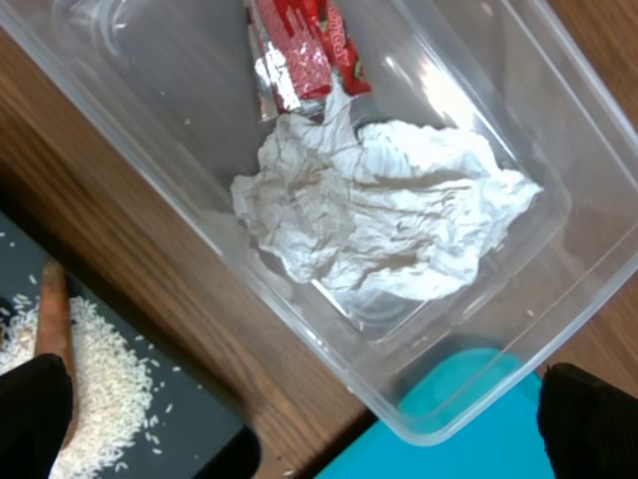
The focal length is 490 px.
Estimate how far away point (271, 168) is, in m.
0.305
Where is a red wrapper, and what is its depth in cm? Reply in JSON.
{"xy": [303, 47], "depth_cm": 27.5}
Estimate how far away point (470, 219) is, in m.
0.308
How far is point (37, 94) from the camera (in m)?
0.296
